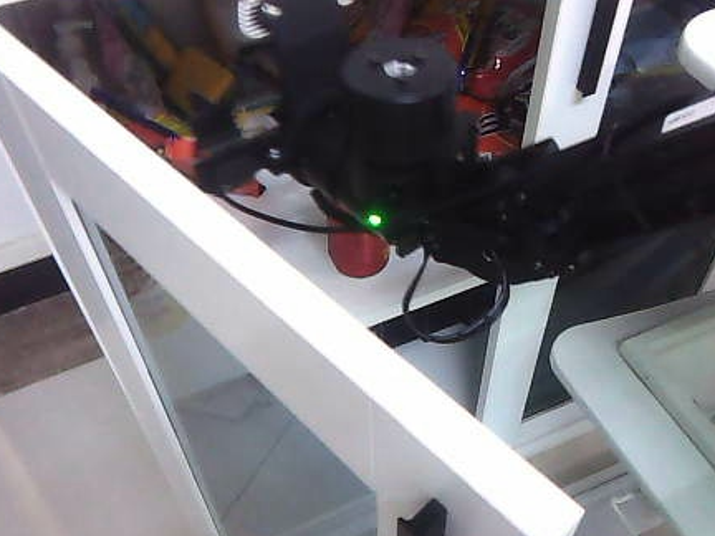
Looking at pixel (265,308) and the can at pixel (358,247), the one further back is the can at pixel (358,247).
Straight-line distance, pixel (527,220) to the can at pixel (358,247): 37 cm.
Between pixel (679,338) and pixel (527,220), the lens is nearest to pixel (527,220).
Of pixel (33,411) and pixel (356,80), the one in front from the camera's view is pixel (356,80).
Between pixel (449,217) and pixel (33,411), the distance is 108 cm.
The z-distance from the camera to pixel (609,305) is 93 cm.
